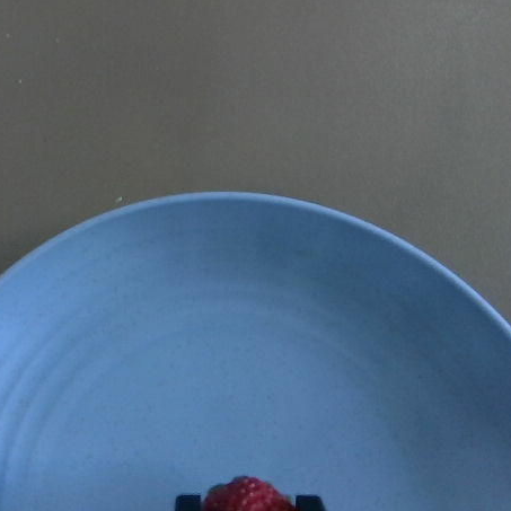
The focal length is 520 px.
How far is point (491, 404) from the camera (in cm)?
17.4
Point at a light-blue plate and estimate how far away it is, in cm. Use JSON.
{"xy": [191, 342], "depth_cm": 19.5}
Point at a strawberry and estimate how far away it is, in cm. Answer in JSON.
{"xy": [245, 494], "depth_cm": 13.7}
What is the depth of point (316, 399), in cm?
18.6
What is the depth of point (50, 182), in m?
0.218
